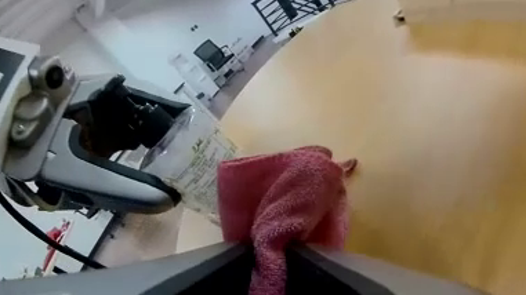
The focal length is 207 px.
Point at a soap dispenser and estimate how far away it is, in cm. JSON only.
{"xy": [186, 156], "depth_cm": 13.1}
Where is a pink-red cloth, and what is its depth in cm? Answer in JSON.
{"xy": [270, 206], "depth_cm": 10.8}
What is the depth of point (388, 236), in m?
0.118
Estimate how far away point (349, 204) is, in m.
0.152
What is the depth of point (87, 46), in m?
2.680
